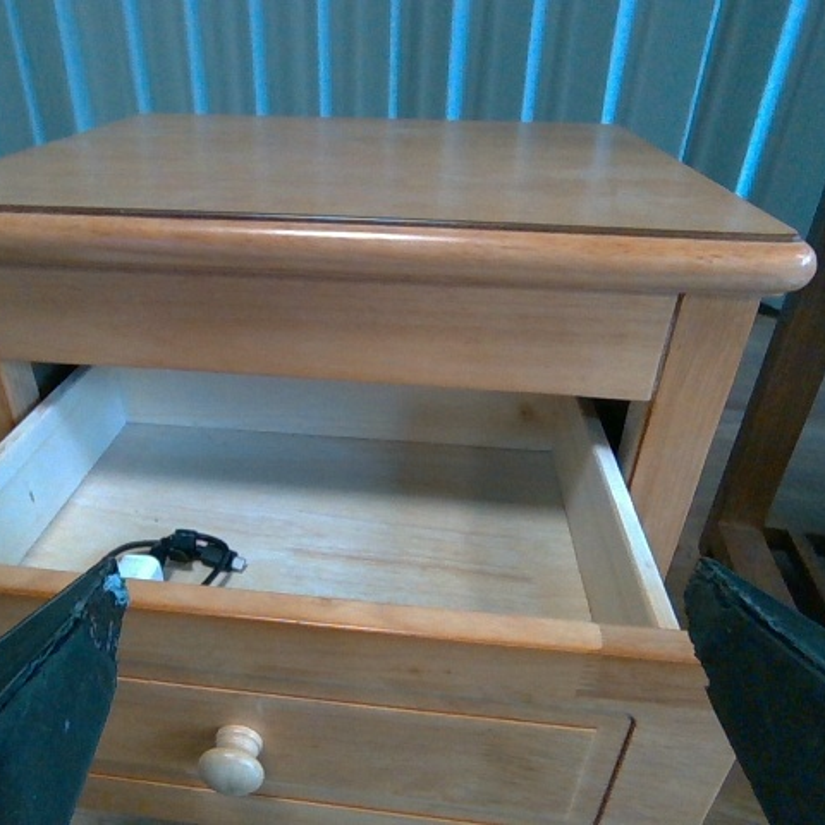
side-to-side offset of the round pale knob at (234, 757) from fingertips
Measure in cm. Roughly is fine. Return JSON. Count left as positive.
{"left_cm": 5}
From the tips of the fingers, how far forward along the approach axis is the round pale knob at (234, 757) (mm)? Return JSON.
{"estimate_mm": 83}
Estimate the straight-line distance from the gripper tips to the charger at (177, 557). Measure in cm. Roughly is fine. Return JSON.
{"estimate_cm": 32}
